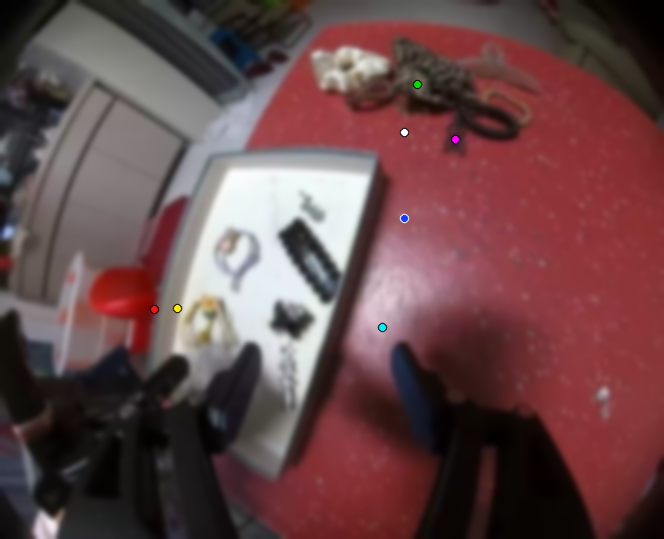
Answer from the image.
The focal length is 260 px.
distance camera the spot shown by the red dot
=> 515 mm.
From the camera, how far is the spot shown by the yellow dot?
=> 281 mm.
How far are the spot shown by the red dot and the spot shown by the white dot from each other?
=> 613 mm.
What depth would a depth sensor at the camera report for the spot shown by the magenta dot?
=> 190 mm.
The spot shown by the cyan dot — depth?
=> 196 mm.
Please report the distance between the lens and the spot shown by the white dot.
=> 212 mm.
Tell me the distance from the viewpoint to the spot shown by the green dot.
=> 180 mm.
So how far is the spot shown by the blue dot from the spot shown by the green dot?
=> 143 mm.
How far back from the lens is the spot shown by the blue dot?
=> 202 mm.
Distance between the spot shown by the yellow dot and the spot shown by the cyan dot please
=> 245 mm.
